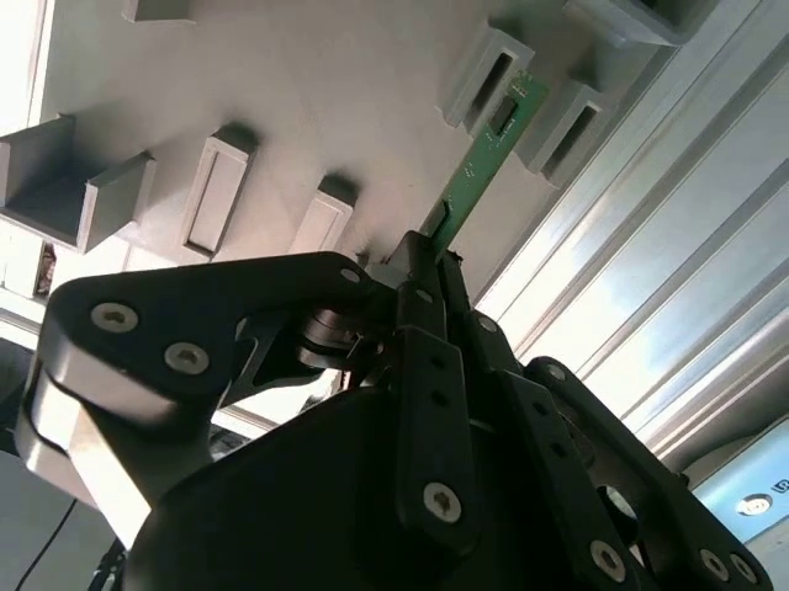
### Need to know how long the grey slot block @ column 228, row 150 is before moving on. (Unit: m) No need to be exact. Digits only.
0.06

